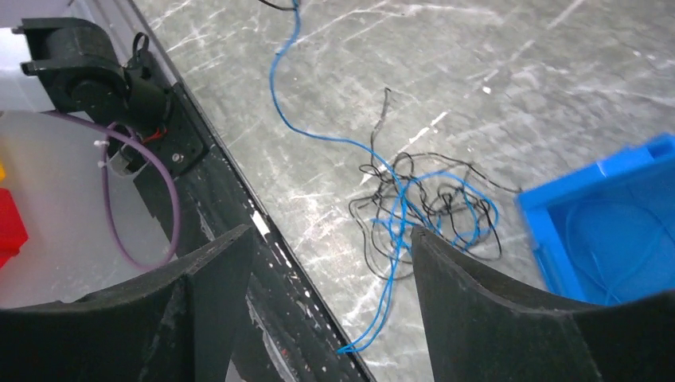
Work out how far the spot at pixel [458, 263] is from the camera's viewpoint.
0.098 meters

Distance, the spot at pixel [458, 263] to the spot at pixel [274, 215]?
0.308 meters

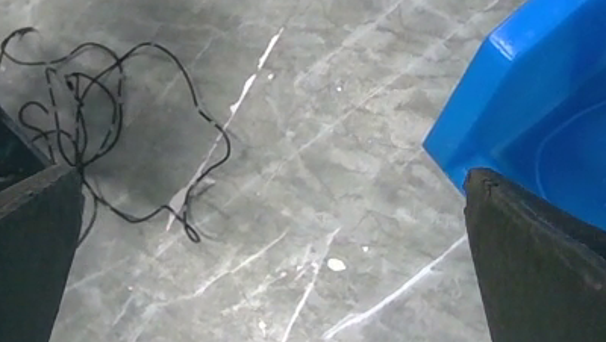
Work out how far the spot at pixel [256, 73] is from the camera's viewpoint.
0.329 meters

Distance, the spot at pixel [256, 73] to the spot at pixel [99, 206]?
0.112 meters

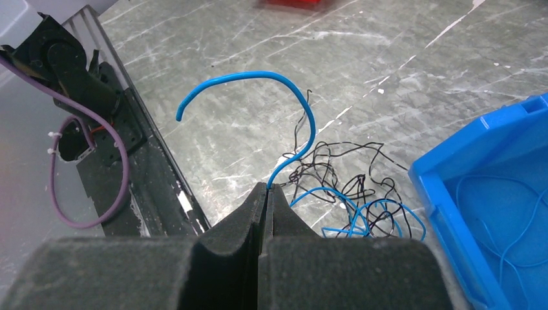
Work out how far the spot at pixel [293, 31] is from the camera's viewpoint.
0.398 meters

Distance, the spot at pixel [228, 236] to the spot at pixel [528, 33]?
0.396 meters

